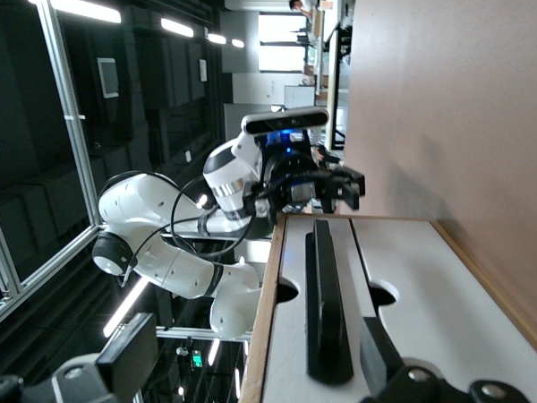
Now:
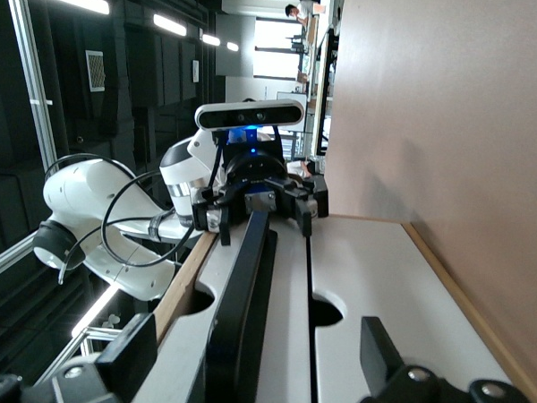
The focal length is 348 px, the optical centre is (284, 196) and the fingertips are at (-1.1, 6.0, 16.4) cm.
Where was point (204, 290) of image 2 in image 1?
[286, 283]
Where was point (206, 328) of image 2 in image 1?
[301, 310]
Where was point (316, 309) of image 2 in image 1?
[373, 293]
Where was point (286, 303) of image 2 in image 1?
[352, 287]
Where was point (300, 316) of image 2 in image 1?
[365, 297]
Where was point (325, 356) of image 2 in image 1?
[392, 330]
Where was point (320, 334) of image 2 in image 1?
[383, 312]
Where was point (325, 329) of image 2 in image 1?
[385, 308]
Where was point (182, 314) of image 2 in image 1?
[277, 302]
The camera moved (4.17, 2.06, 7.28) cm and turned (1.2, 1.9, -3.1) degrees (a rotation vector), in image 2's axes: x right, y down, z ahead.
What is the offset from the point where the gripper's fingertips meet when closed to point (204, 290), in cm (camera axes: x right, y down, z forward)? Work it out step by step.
Match in image 1: (286, 283)
Lens distortion: small
With the camera's turn undone = (286, 283) rotated by (-1.2, -1.9, 3.1) degrees = (270, 291)
Disparity in x = 270 - 204 = 66 px
Pixels from centre = 270 - 284 = -14 px
Depth = (focal length * move right - pixels from centre * move ahead) / disparity = (348 * 4.17 - (-14) * 7.28) / 66 = (1451.16 - (-101.92)) / 66 = 1553.08 / 66 = 23.5 cm
Right of the camera = (x - centre x) * depth / focal length = (204 - 284) * 23.5 / 348 = -5.4 cm
Down from the camera = (y - centre y) * depth / focal length = (290 - 196) * 23.5 / 348 = 6.3 cm
Offset = (right, down, depth) - fingertips = (-5.4, 6.3, 23.5) - (-1.1, 6.0, 16.4) = (-4.3, 0.3, 7.1) cm
If I closed now, would that point be between the fingertips? no
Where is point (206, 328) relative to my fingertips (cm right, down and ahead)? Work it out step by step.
Match in image 1: (301, 310)
Lens distortion: small
With the camera's turn undone = (301, 310) rotated by (-1.2, -1.9, 3.1) degrees = (283, 318)
Disparity in x = 283 - 206 = 77 px
Pixels from centre = 283 - 284 = -1 px
Depth = (focal length * move right - pixels from centre * move ahead) / disparity = (348 * 4.17 - (-1) * 7.28) / 77 = (1451.16 - (-7.28)) / 77 = 1458.44 / 77 = 18.9 cm
Right of the camera = (x - centre x) * depth / focal length = (206 - 284) * 18.9 / 348 = -4.2 cm
Down from the camera = (y - centre y) * depth / focal length = (328 - 196) * 18.9 / 348 = 7.2 cm
Offset = (right, down, depth) - fingertips = (-4.2, 7.2, 18.9) - (-1.1, 6.0, 16.4) = (-3.1, 1.2, 2.5) cm
If I closed now, would that point be between the fingertips? no
